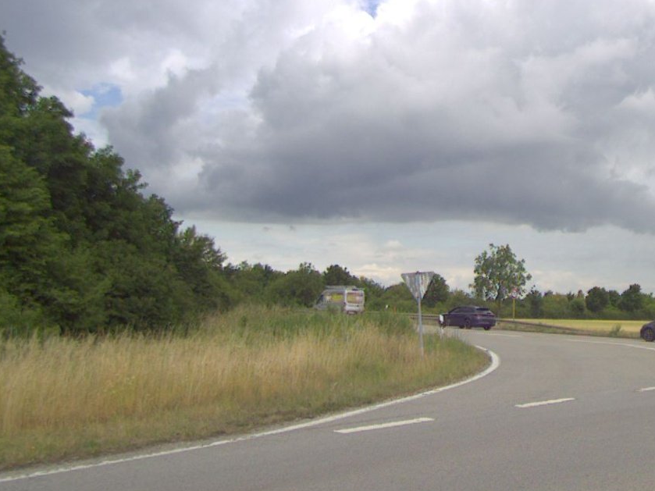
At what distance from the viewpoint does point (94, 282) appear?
24138 mm

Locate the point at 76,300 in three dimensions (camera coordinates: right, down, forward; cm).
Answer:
(-719, 161, 2367)

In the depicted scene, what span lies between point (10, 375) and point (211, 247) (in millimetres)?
31888

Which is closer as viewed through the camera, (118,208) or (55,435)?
(55,435)

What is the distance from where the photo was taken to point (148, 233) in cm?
3716

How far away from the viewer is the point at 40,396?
11046 millimetres

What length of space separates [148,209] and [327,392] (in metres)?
27.0

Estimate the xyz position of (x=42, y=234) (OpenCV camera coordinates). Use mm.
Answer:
(-8202, -254, 24077)

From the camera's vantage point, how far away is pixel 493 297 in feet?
203

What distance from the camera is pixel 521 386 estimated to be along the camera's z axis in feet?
41.8

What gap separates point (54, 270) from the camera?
23888 millimetres

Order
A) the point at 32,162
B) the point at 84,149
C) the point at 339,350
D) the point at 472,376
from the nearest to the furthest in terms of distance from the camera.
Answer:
the point at 472,376 → the point at 339,350 → the point at 32,162 → the point at 84,149

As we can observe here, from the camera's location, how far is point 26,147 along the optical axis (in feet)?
85.1

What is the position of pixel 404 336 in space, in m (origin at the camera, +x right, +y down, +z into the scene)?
(2.17, 2.48, 21.54)

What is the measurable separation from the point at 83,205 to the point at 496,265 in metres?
38.8

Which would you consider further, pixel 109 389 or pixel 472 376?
pixel 472 376

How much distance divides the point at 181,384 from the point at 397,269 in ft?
26.3

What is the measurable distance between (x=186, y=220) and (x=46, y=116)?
61.3 ft

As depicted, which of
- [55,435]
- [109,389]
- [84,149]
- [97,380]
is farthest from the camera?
[84,149]

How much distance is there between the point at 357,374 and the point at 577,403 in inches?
255

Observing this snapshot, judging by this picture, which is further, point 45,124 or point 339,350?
point 45,124

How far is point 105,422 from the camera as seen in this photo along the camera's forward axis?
10.3 m

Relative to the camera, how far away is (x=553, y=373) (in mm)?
14896
